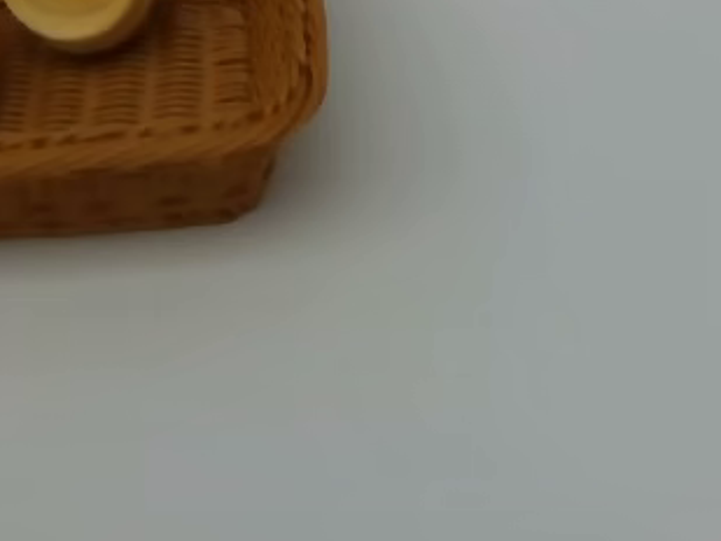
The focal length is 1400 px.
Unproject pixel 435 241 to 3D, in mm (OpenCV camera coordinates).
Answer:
(28, -11, 537)

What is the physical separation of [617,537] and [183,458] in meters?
0.143

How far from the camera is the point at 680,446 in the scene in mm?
463

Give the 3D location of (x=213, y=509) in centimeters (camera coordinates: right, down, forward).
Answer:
(-4.8, 7.8, 45.2)

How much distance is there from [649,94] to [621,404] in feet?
0.556

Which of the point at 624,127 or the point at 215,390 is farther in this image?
the point at 624,127

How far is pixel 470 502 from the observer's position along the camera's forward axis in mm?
451

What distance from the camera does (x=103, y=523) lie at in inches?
17.71

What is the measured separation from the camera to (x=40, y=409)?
485mm

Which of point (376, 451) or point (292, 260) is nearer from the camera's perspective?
point (376, 451)

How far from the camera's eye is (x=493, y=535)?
442mm

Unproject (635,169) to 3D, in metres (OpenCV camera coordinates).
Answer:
(0.108, -0.040, 0.561)

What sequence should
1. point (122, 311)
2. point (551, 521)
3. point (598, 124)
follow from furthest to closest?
point (598, 124) > point (122, 311) > point (551, 521)

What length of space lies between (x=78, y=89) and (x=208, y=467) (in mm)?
207

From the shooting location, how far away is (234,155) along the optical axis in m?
0.483

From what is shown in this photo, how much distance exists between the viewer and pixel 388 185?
1.841 ft

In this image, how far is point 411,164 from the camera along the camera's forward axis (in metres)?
0.570

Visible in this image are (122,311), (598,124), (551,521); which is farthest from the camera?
(598,124)

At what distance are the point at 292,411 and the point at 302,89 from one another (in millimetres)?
113

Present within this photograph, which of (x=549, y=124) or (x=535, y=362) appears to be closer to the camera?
(x=535, y=362)

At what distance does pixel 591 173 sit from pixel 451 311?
93mm

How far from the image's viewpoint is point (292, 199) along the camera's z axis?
1.827ft

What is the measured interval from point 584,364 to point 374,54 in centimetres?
19.7
